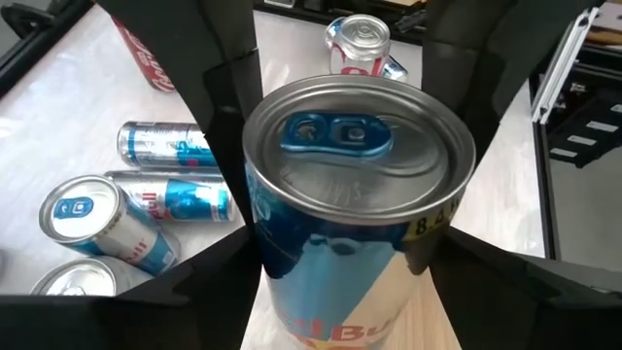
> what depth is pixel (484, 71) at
0.069 m
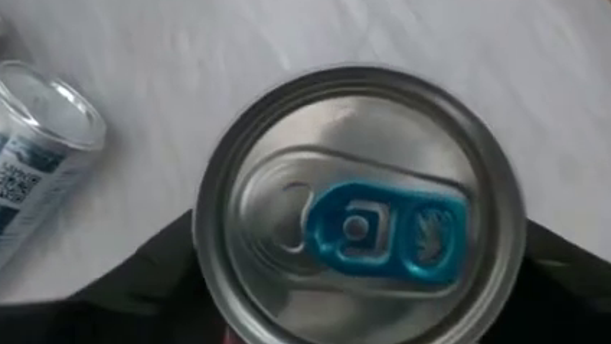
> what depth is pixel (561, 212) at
0.206 m
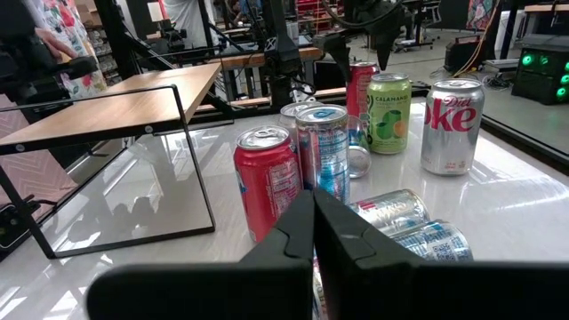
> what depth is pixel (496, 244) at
0.287 m
